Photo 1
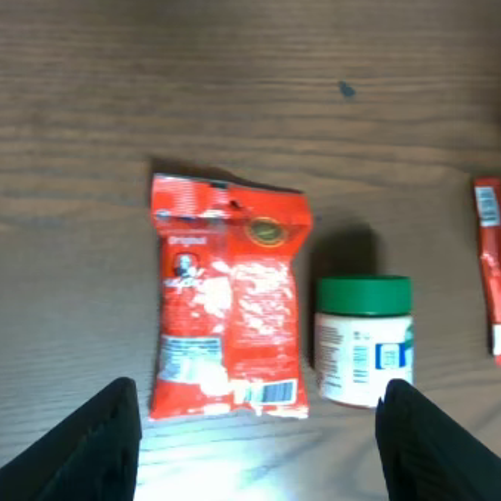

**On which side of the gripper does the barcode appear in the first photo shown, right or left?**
right

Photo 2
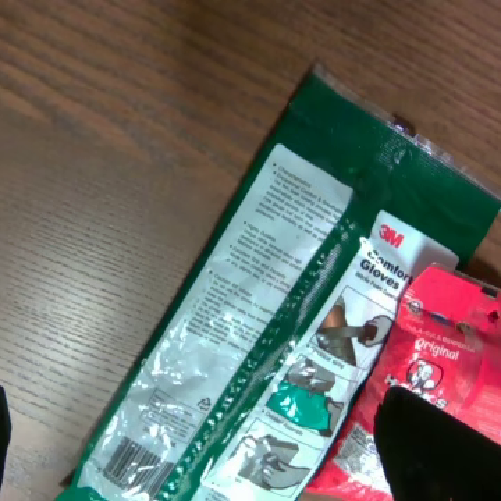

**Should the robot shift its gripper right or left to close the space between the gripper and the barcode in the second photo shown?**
left

